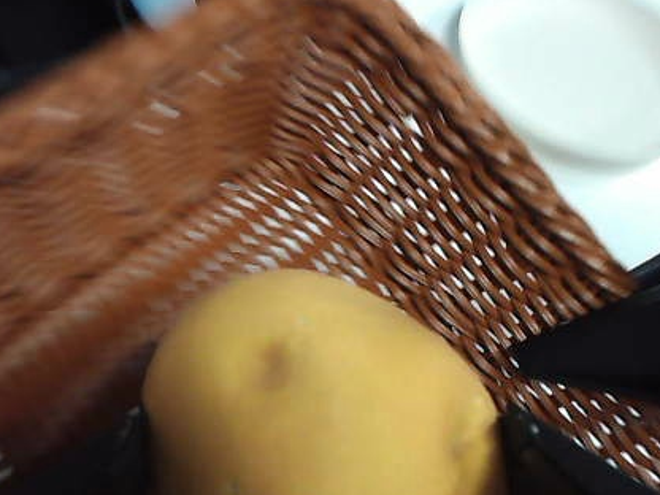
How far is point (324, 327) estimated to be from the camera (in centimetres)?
12.1

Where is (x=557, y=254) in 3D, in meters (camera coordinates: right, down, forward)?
(0.076, 0.002, 0.243)

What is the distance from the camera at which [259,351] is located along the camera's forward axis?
0.385ft

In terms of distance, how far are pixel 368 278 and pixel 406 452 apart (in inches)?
7.16

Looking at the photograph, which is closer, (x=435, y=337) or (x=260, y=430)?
(x=260, y=430)

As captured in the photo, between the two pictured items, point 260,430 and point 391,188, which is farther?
point 391,188

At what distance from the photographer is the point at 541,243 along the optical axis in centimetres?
24.4

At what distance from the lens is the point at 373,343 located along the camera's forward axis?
122 mm

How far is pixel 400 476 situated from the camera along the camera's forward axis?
108mm

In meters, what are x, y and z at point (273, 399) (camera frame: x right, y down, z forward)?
(-0.009, 0.024, 0.112)

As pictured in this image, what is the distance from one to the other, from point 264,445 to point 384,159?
6.98 inches

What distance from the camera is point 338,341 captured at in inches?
4.68

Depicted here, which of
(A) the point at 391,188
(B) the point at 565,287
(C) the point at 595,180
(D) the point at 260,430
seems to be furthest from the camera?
(C) the point at 595,180

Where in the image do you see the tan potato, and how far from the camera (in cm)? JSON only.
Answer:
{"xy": [324, 460], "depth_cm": 10.6}

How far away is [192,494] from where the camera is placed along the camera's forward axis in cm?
11.2

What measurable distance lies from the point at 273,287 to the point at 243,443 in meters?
0.032

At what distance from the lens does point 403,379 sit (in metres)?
0.117

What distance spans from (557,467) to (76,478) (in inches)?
2.70
